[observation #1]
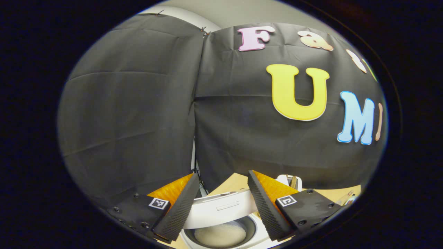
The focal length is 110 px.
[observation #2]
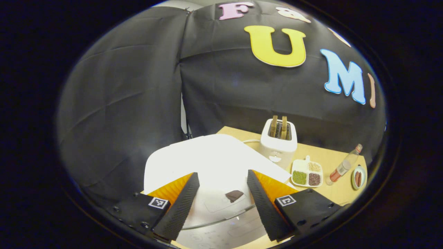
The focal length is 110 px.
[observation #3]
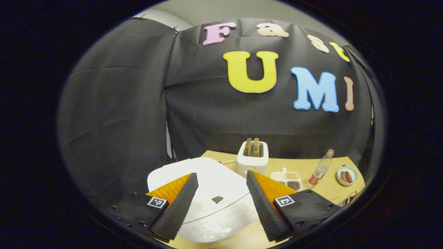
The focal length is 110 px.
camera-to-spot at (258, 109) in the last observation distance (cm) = 62.2
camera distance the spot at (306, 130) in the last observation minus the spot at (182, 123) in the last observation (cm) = -28.6
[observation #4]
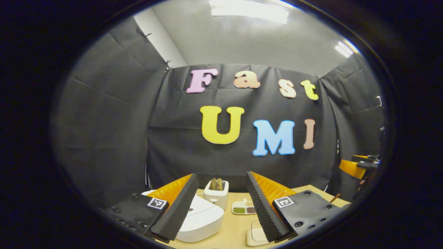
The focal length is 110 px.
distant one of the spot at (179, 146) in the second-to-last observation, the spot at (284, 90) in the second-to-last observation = spot at (179, 146) in the second-to-last observation
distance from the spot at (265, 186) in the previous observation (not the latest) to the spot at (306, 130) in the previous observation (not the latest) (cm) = 63.6
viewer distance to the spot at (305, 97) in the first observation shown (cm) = 42.8
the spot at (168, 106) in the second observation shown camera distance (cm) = 75.6
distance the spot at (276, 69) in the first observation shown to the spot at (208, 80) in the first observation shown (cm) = 48.1
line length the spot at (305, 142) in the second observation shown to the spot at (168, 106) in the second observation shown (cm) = 98.5
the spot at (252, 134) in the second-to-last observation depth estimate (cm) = 67.1
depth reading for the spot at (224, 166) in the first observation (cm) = 76.9
